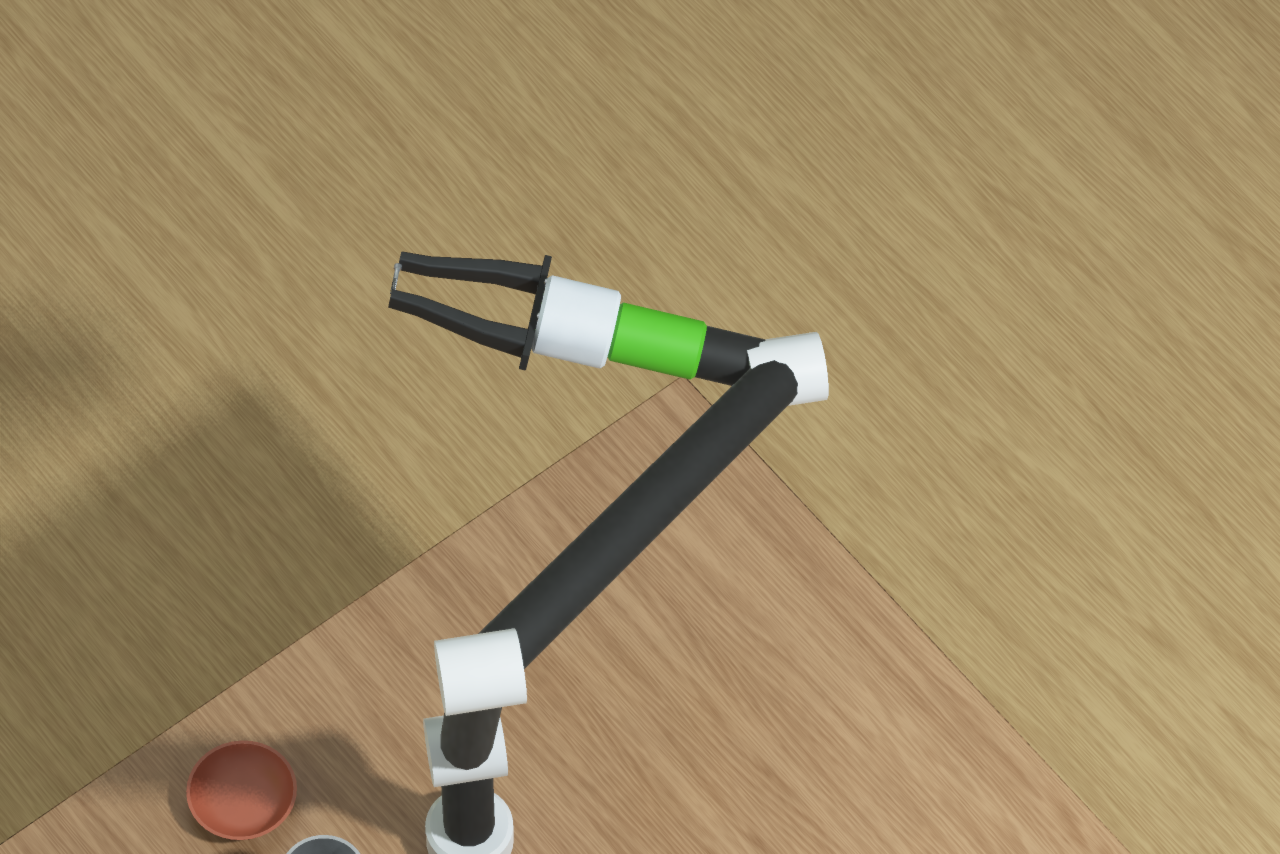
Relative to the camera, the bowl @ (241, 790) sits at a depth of 14.0 ft.
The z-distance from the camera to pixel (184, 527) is 17.2 ft.
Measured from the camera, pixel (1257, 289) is 17.7 ft away.
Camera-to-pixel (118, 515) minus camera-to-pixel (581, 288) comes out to 3.8 ft.
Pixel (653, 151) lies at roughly 18.0 ft from the camera.
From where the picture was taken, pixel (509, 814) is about 13.9 ft away.
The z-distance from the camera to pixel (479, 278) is 13.5 ft.
